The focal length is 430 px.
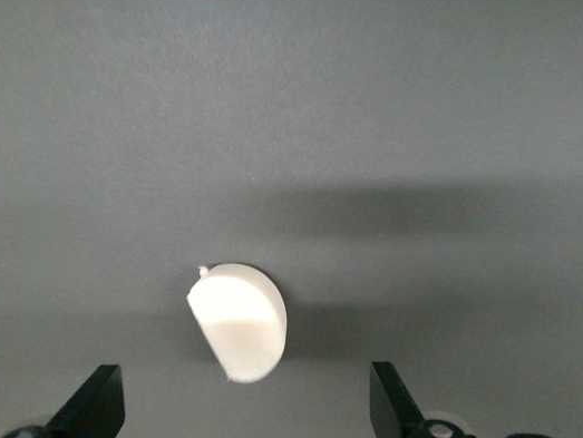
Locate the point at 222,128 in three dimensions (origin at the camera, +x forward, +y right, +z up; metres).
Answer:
(0.239, -0.038, 0.050)

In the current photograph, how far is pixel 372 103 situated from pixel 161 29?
120 mm

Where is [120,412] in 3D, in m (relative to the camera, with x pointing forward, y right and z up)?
(0.146, -0.059, -0.067)

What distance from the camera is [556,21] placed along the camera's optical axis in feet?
0.74

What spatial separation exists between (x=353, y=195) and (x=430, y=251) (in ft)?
0.18

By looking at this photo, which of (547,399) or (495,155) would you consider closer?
(495,155)

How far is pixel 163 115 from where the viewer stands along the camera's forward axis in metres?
0.24

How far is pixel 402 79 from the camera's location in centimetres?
23.2

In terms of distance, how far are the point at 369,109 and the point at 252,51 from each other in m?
0.07

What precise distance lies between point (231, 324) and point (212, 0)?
0.566 feet

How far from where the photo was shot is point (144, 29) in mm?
230

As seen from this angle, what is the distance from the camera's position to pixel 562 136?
236 mm

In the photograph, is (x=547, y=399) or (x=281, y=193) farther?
(x=547, y=399)

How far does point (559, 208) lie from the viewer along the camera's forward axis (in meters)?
0.24

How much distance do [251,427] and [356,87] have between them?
218 millimetres

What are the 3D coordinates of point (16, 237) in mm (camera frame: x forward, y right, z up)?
(254, -167, -11)

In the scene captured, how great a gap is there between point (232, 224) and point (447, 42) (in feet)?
0.49

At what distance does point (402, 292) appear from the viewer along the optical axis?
255mm

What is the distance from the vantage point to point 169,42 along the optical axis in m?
0.23

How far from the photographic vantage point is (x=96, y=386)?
0.424 feet

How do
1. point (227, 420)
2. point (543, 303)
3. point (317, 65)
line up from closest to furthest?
point (317, 65) < point (543, 303) < point (227, 420)

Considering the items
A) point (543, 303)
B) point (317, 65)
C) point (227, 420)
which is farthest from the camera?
point (227, 420)
